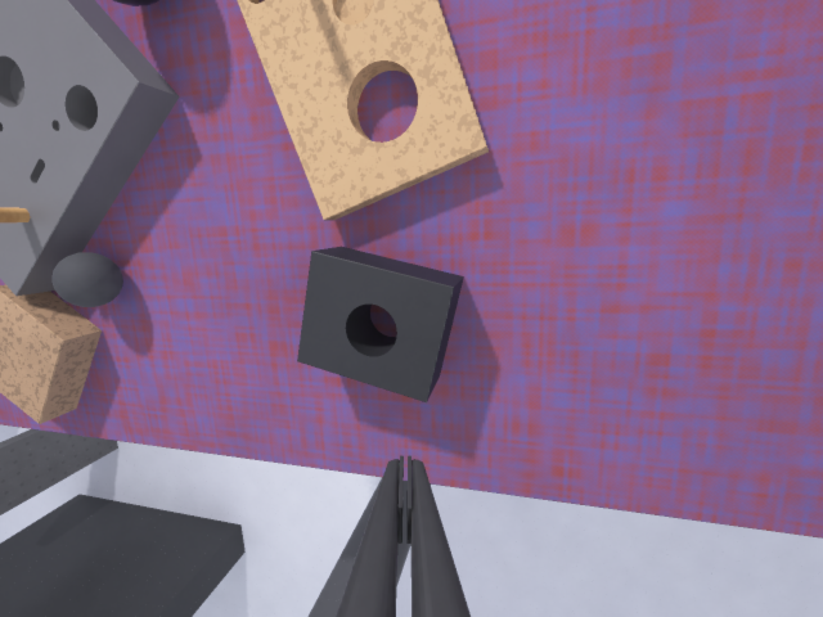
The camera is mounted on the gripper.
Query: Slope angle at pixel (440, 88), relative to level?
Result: about 0°
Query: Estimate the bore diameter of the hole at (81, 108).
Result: about 1.0 inches
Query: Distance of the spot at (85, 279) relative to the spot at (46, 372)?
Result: about 3.9 inches
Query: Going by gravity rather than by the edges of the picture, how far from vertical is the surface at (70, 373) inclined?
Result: about 0°
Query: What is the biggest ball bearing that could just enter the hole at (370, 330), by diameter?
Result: about 1.2 inches
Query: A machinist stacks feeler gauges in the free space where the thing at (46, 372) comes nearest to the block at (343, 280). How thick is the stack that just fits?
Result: about 7.9 inches
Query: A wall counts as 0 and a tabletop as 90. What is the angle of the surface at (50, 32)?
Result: about 90°
